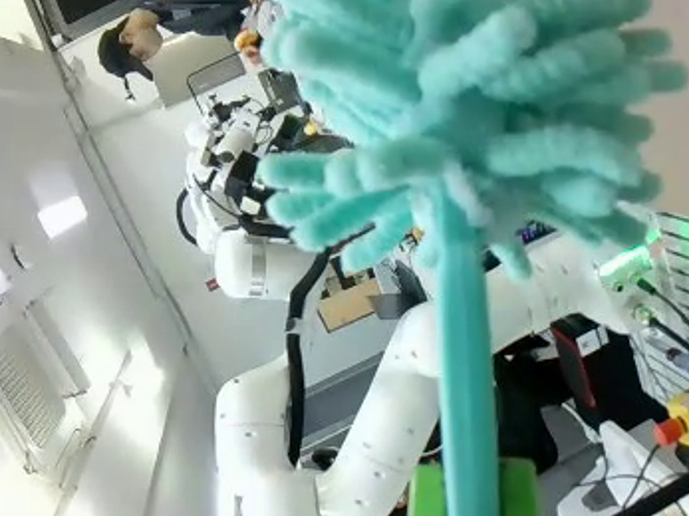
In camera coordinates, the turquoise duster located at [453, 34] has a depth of 0.1 meters.
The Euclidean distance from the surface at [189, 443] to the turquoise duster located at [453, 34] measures 4.9 meters.
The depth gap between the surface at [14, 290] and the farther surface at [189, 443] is 1.4 meters.
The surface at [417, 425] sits 1.0 meters from the camera.
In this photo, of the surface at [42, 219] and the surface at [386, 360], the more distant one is the surface at [42, 219].
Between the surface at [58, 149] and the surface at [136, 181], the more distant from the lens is the surface at [136, 181].
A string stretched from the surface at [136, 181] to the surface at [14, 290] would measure 2.7 meters.
